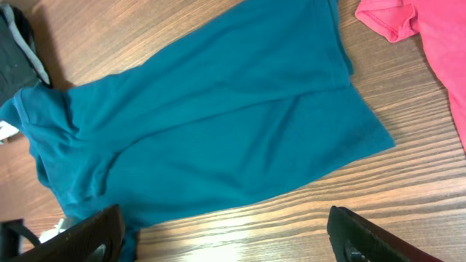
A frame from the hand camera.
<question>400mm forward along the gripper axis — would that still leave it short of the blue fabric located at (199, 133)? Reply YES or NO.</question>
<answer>NO</answer>
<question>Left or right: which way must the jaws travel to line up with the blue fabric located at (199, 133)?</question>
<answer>Left, as far as I can tell.</answer>
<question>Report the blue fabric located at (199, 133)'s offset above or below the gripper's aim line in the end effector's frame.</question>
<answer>You'd move 104mm down.</answer>
